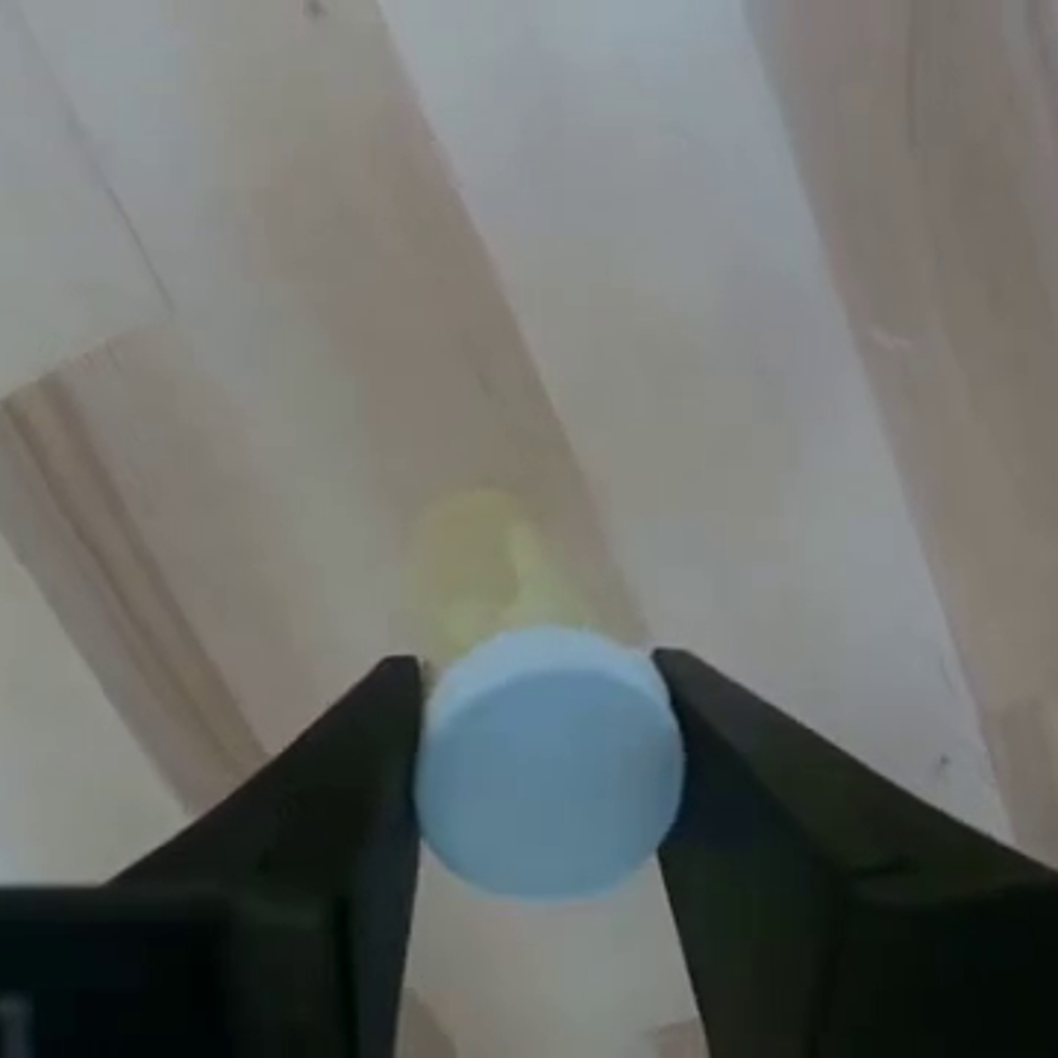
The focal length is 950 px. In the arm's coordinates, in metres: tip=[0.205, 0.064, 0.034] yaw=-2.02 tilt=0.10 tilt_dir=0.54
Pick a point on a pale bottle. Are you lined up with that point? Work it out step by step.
Pale bottle: at (548, 756)
Where the gripper would land: (524, 694)
Gap right in the picture ≈ 0.002 m
Gap up in the picture ≈ 0.005 m, after correcting for the viewing angle (in raw pixels, the point is below the landing spot)
Picture right, in the arm's axes = (cos(yaw), sin(yaw)) = (cos(-2.02), sin(-2.02)) = (-0.434, -0.901)
Picture up, in the arm's axes = (-sin(yaw), cos(yaw)) = (0.901, -0.434)
Move = gap right × picture right + gap up × picture up = 0.002 × (-0.434, -0.901) + 0.005 × (0.901, -0.434) = (0.004, -0.004) m
Goal = tip + move = (0.205, 0.064) + (0.004, -0.004) = (0.209, 0.060) m
Distance to move = √(0.004² + (-0.004)²) = 0.006 m
Lined up (within 0.02 m)? 0.006 < 0.02, so yes
